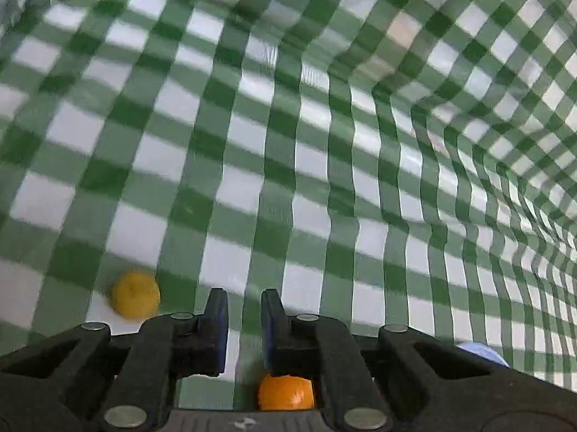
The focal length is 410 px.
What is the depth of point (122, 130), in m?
0.27
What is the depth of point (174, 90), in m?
0.31
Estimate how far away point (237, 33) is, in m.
0.39
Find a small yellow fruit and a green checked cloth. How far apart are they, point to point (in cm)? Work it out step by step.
Small yellow fruit: pixel (135, 297), depth ≈ 20.6 cm
Green checked cloth: pixel (378, 77), depth ≈ 43.2 cm
Gap across the image ≈ 28.2 cm
Depth gap = 43.2 − 20.6 = 22.6 cm
Distance = √(gap across the image² + depth gap²) = √(28.2² + 22.6²) = 36.1 cm
